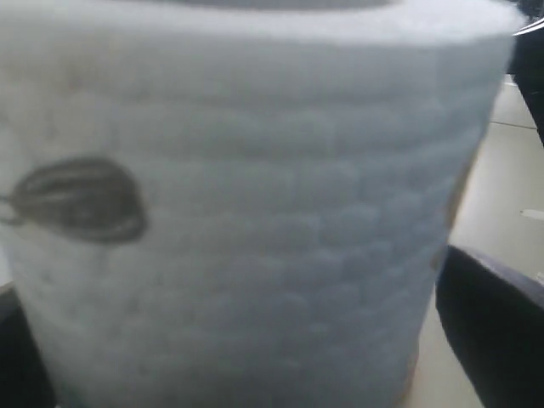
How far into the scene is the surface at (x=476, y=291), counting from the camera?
4.0 in.
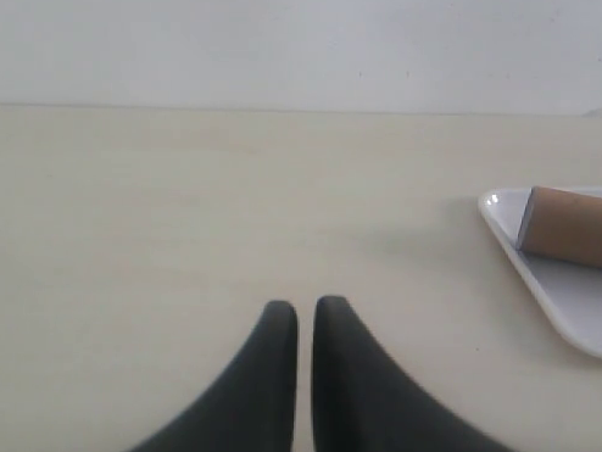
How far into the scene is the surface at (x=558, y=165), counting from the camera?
22.8 in.
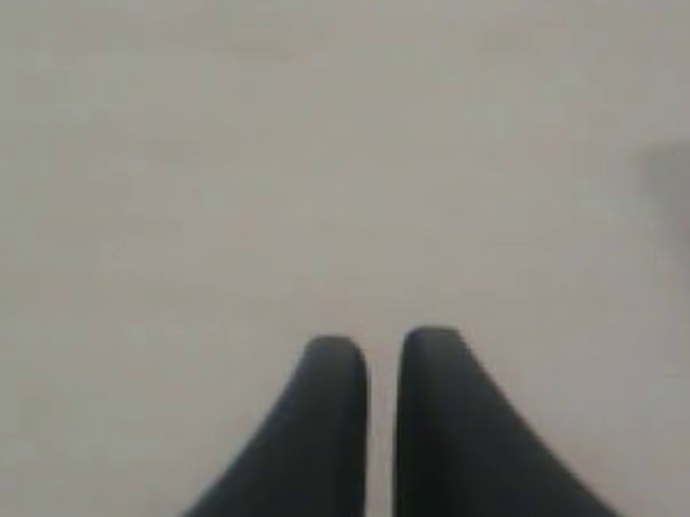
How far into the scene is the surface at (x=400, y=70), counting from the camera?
22.5 in.
